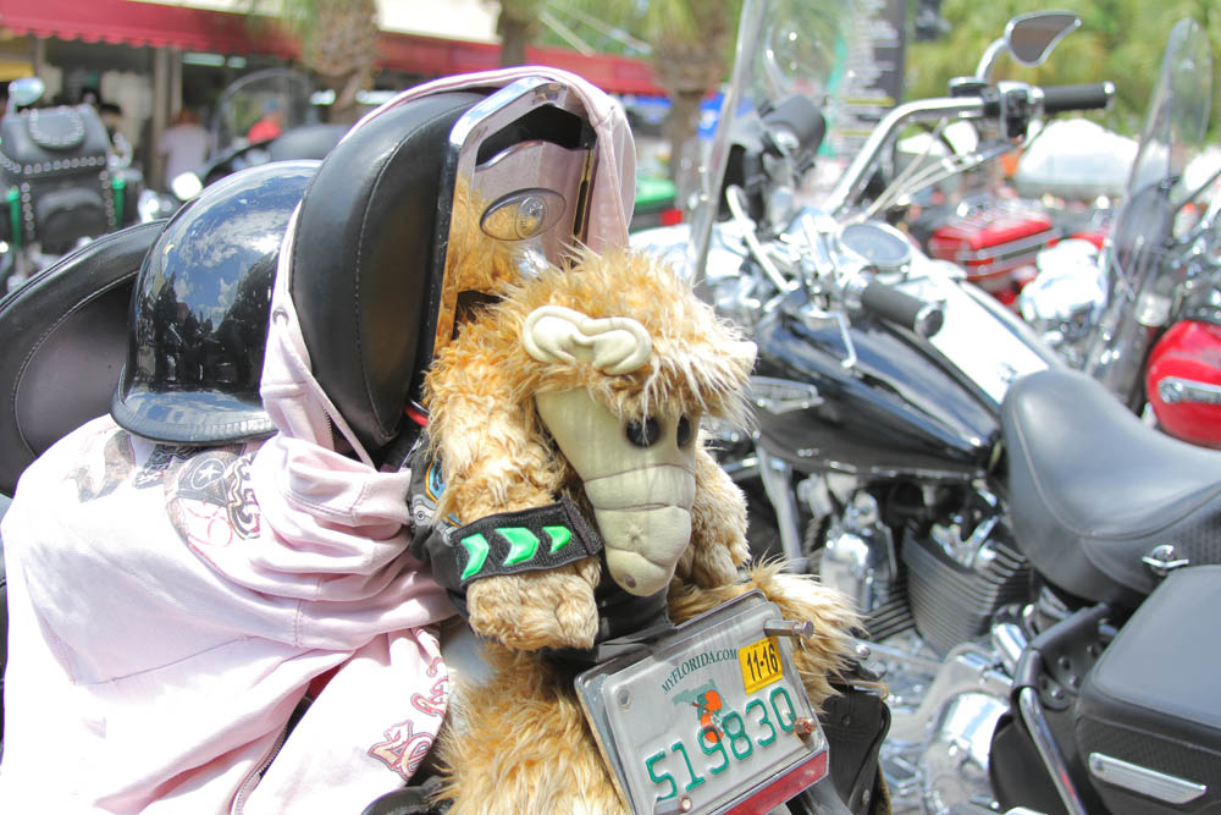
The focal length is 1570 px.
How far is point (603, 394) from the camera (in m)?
1.182
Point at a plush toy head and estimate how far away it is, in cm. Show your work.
Position in the image: (597, 401)
Edge pixels: (539, 276), (673, 572)
Apparent size = sqrt((673 - 539)**2 + (572 - 276)**2) = 325 px
Actual size ~ 25.0 cm
Depth = focal length * actual size / apparent size = 1570 * 25.0 / 325 = 120.8 cm
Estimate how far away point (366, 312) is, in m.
1.252
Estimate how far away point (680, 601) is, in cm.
138.2
